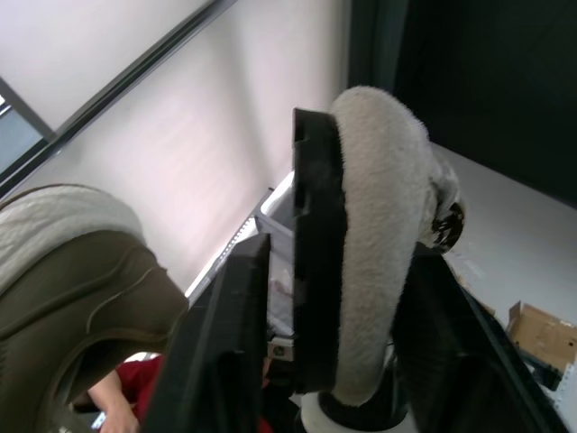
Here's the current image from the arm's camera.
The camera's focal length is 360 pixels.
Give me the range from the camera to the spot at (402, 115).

3in.

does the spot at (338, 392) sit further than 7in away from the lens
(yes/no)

No.

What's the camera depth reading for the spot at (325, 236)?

3in.

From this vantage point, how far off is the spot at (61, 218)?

7in.

